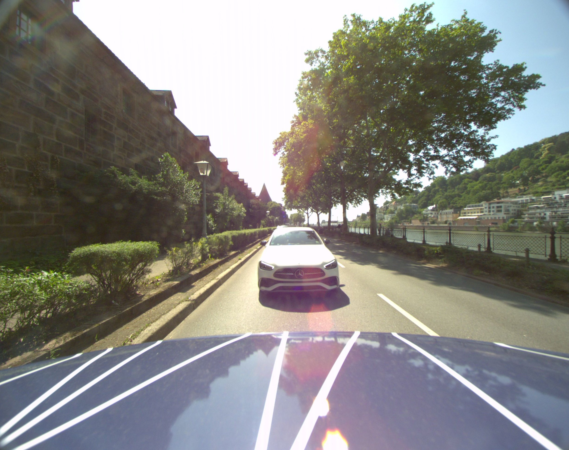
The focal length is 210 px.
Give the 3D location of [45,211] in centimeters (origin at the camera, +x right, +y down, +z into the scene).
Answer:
(-770, -44, 687)

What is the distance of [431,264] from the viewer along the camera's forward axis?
8.50 m

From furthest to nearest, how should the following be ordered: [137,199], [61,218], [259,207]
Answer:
[259,207] → [137,199] → [61,218]

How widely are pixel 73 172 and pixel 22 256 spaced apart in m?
3.80

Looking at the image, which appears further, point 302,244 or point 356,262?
point 356,262

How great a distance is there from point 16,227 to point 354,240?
18.8m

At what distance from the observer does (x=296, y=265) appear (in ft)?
14.3

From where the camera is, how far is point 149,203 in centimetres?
984

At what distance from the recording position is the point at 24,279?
5.12 meters

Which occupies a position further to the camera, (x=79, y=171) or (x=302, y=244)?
(x=79, y=171)

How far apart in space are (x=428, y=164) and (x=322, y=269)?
68.3 feet

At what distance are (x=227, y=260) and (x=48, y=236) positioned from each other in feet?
18.8

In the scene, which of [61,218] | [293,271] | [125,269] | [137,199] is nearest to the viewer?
[125,269]

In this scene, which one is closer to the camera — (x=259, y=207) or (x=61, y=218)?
(x=61, y=218)

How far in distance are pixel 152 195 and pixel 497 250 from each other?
16232mm

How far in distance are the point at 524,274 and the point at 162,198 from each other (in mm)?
13232

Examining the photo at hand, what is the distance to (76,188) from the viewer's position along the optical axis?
7494 mm

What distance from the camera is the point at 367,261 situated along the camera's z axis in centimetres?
957

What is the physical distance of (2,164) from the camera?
5.85 meters

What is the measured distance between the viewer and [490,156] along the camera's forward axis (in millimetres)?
15509

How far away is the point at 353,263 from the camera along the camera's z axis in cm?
890

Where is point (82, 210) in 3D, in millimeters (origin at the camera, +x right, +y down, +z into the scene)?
(-7222, -501, 7615)

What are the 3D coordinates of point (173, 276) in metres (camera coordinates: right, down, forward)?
(-2.80, 1.29, 5.34)
